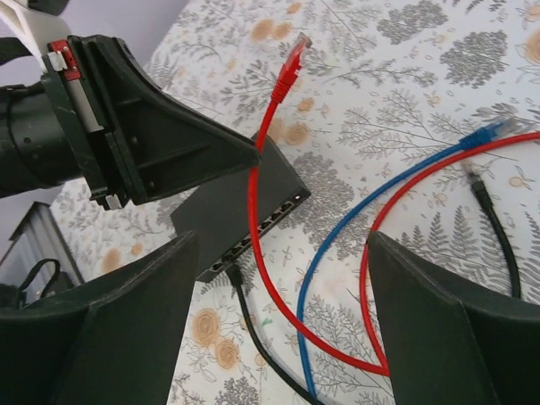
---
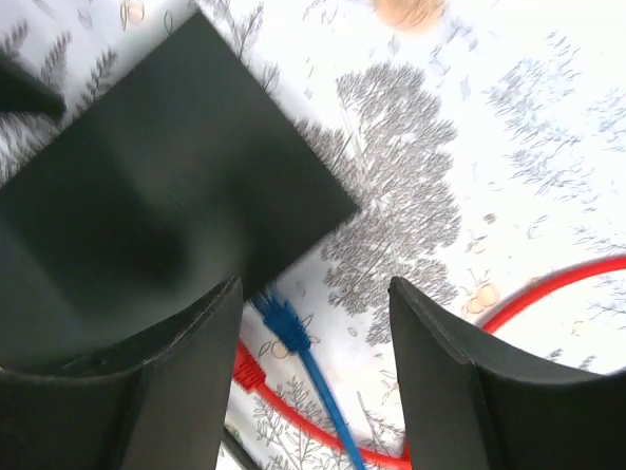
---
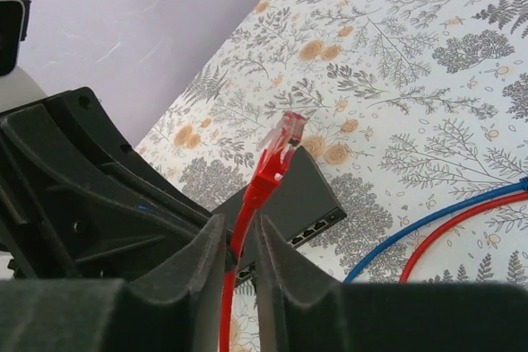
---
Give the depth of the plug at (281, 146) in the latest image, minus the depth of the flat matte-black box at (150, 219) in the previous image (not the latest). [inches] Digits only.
-2.1
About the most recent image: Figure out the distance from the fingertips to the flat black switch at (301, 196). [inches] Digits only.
9.5
